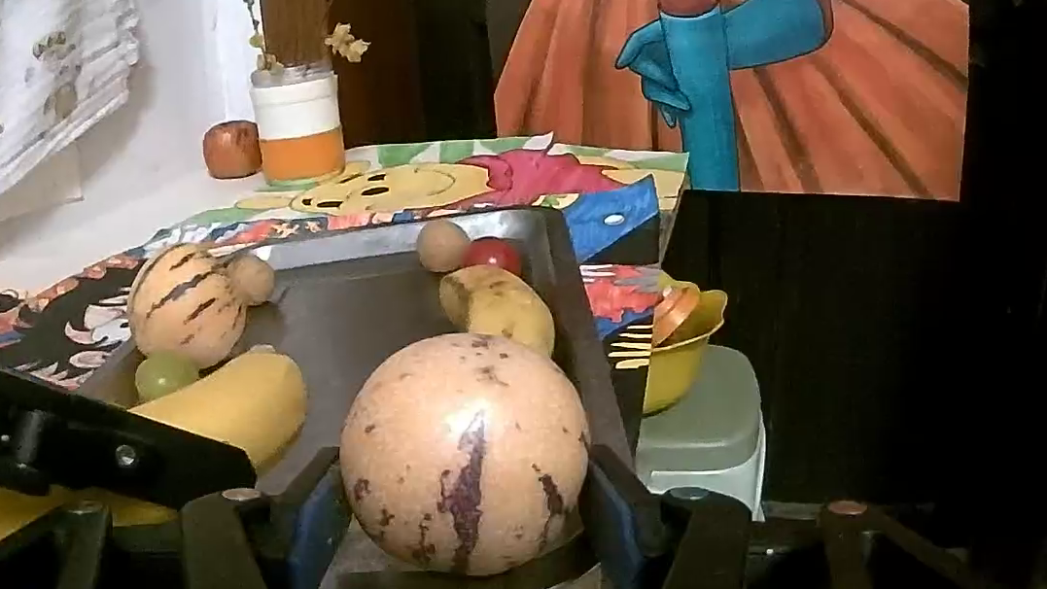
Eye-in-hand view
- Estimate depth: the pale speckled melon. Round it.
- 0.12 m
- Exceeds 0.02 m in width: the pale speckled melon? Return a boolean.
- true
